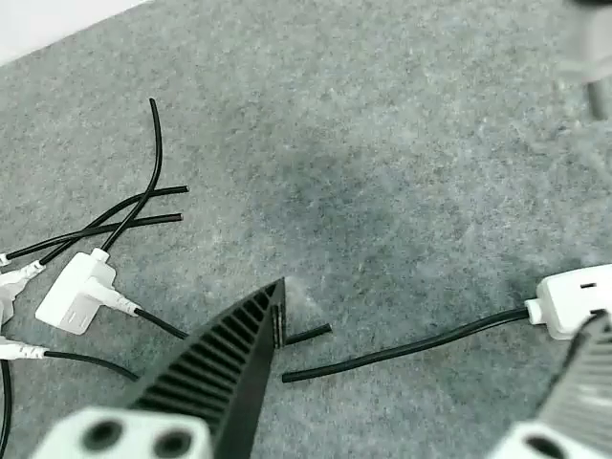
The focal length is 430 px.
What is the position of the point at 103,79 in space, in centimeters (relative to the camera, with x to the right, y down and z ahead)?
(-18.4, -13.7, 39.6)

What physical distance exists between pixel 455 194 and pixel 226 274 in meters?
0.149

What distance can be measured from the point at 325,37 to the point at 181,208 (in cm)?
17.2

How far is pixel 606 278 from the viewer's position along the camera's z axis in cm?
19.8

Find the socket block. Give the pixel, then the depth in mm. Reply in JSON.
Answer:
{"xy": [576, 301], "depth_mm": 198}

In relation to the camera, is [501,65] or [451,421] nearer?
[451,421]

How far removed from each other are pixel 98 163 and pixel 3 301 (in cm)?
12.3

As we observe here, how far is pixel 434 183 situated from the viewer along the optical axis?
26.0 cm

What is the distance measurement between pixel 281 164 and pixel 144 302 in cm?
13.0

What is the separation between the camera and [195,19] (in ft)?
1.287

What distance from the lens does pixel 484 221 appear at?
242 millimetres

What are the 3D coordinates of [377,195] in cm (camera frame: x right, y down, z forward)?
(4.4, -2.2, 26.7)

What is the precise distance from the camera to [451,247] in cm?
24.1

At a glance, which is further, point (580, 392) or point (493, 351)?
point (493, 351)

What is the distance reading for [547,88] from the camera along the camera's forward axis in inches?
10.34

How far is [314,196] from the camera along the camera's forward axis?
28.0 centimetres

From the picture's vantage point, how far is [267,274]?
0.879 feet

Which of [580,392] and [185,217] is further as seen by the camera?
[185,217]
